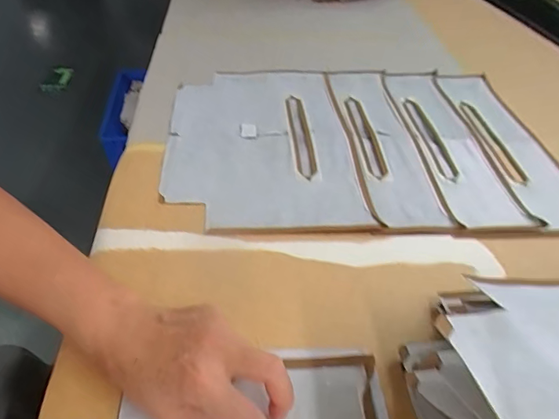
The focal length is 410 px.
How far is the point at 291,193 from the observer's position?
0.464 metres

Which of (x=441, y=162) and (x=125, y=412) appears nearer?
(x=125, y=412)

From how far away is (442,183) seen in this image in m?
0.503

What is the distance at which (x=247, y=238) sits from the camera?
0.416m

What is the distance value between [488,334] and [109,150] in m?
1.394

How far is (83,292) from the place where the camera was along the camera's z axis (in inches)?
11.71

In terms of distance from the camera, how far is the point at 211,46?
112.3cm

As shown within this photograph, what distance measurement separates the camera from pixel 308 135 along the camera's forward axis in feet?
1.788

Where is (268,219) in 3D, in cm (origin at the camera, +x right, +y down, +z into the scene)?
(-1.2, 1.0, 44.8)

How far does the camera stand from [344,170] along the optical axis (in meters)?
0.494

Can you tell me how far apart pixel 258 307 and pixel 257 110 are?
30.1 cm

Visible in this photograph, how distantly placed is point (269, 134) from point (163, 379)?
0.348 m

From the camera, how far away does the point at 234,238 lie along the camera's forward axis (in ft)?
1.363

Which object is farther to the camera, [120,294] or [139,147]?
[139,147]

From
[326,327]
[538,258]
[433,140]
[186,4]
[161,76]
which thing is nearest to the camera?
[326,327]

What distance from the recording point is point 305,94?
2.006 ft

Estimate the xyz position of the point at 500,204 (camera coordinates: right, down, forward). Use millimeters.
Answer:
(249, -6, 479)

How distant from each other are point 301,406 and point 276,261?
13.7 cm

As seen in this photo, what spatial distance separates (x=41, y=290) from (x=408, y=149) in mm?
438

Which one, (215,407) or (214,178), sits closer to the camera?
(215,407)

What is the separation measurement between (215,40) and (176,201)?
79.8cm

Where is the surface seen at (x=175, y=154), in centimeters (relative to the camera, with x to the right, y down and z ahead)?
(-12.8, -6.7, 49.9)

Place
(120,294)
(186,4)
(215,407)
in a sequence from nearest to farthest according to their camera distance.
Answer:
(215,407) → (120,294) → (186,4)
